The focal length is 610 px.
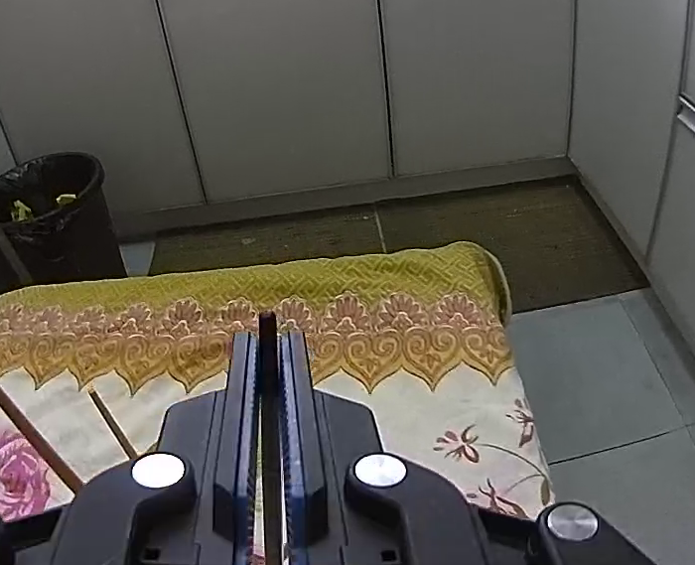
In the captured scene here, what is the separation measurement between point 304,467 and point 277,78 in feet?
3.67

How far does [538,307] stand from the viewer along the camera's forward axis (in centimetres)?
109.9

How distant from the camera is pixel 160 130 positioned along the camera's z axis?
116.0cm

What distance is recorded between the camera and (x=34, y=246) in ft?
3.04

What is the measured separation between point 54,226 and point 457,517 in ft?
3.24

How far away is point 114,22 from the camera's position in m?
1.00

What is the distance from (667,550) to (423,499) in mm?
848

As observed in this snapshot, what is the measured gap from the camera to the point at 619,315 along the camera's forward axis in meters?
1.05

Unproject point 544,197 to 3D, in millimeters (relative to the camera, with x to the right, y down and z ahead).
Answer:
(457, -185, 1352)

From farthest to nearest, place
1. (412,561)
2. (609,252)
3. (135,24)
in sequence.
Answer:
(609,252) > (135,24) > (412,561)

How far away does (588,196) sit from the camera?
1330mm

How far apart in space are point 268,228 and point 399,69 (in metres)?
0.45

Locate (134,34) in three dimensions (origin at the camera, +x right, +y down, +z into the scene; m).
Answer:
(-0.391, -0.458, 1.020)

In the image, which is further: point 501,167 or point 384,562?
point 501,167

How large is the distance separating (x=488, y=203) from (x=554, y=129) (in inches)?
8.76

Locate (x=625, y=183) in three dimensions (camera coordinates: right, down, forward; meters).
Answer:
(0.524, -0.169, 1.054)

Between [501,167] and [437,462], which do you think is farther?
[501,167]

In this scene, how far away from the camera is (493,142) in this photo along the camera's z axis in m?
1.27

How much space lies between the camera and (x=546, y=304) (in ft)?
3.62

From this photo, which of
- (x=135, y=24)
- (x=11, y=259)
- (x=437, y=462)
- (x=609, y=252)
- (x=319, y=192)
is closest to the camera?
(x=437, y=462)

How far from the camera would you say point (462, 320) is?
25.65 inches

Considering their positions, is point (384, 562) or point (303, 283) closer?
point (384, 562)

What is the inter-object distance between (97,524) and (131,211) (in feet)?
4.27
